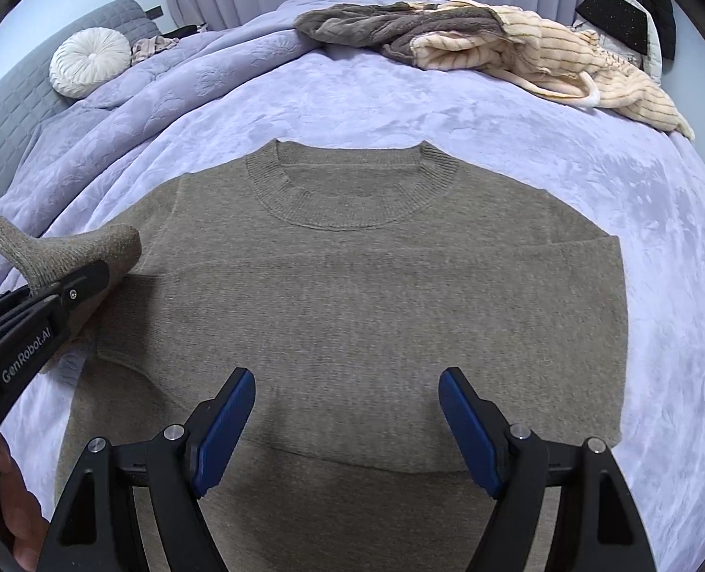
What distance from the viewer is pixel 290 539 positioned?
11.3cm

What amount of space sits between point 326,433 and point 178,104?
0.492 meters

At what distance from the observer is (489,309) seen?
0.163 meters

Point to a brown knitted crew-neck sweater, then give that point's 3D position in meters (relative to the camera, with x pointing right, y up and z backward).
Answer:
(353, 304), at (0.001, -0.011, -0.176)

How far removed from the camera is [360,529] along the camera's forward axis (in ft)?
0.374

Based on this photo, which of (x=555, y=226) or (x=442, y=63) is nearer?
(x=555, y=226)

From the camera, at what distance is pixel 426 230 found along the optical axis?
0.194 meters

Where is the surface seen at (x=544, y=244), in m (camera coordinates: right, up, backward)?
(0.136, 0.031, -0.176)

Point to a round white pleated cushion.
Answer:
[89, 62]

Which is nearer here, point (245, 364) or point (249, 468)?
point (249, 468)

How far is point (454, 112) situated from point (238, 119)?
245 mm

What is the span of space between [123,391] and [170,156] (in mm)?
272

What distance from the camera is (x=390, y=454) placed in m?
0.134

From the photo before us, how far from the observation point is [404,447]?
0.442 ft

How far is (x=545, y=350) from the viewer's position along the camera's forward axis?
0.146 metres

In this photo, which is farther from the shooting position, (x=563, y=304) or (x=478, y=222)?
(x=478, y=222)

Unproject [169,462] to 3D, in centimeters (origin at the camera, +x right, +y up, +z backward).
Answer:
(-4.7, -4.5, -5.5)

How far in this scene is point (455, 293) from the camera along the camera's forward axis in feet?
0.561

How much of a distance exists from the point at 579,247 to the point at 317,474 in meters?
0.226
